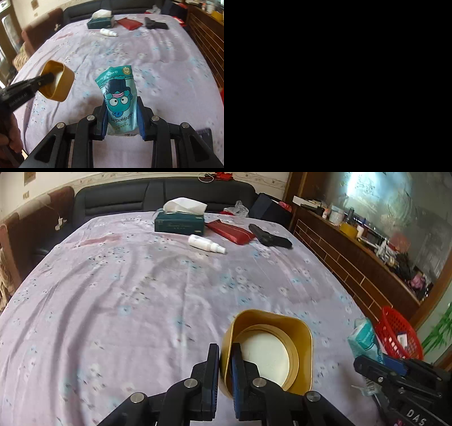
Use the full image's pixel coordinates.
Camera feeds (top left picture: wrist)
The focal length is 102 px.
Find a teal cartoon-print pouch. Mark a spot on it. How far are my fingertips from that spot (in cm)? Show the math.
Where the fingertips would meet: at (122, 100), depth ~ 12.9 cm
Teal cartoon-print pouch: at (119, 100), depth ~ 9.6 cm
Forward = object depth - fingertip depth = 9.6 - 12.9 = -3.3 cm
Right of the fingertips ~ -0.3 cm
Down from the fingertips ~ -0.9 cm
Straight-line distance = sqrt(forward**2 + right**2 + down**2) = sqrt((-3.3)**2 + (-0.3)**2 + (-0.9)**2) = 3.4 cm
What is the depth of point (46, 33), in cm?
133.4
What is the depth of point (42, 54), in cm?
43.1
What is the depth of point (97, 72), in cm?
28.5
